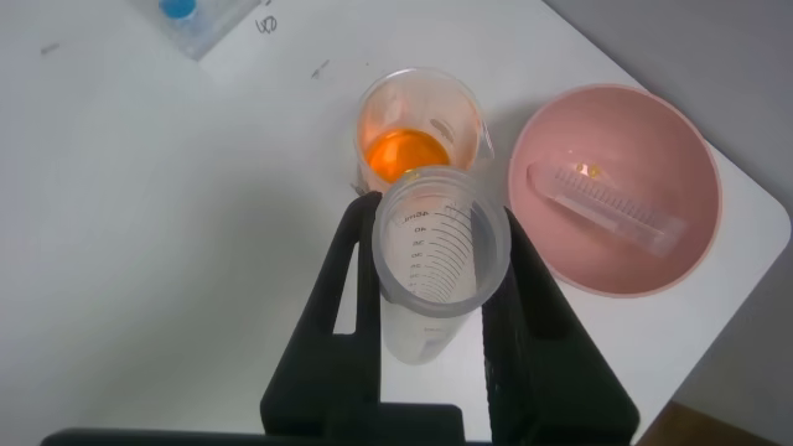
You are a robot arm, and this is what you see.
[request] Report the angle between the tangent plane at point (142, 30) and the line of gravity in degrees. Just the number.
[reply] 90
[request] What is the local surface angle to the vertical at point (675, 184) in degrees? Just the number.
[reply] 19
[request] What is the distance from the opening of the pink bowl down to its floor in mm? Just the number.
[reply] 68
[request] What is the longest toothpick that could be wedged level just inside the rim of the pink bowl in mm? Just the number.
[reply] 136
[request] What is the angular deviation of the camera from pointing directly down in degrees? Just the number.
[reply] 9
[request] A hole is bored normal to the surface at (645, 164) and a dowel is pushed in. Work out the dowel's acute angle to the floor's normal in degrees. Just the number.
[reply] 62
